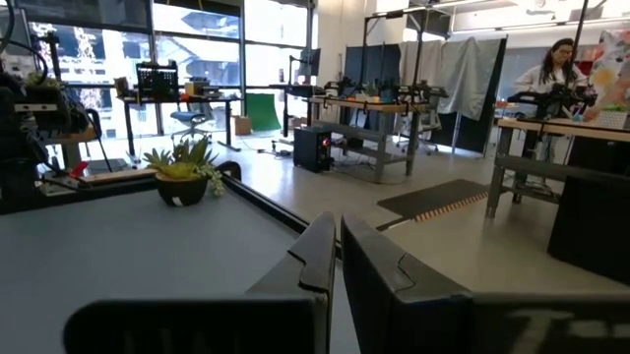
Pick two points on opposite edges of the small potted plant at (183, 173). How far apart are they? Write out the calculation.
Real size ≈ 10.3 cm
Edge pixels: (158, 180), (212, 165)
Size in pixels = √((212 - 158)² + (180 - 165)²) = 56 px
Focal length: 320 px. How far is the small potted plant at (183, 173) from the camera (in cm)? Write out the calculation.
Depth = focal length × real size / size in pixels = 320 × 10.3 / 56 = 58.9 cm
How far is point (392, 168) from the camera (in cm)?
371.7
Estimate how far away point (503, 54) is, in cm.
395.6
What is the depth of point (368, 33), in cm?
405.7
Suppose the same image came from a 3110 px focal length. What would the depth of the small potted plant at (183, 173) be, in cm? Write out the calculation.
Depth = focal length × real size / size in pixels = 3110 × 10.3 / 56 = 572.0 cm
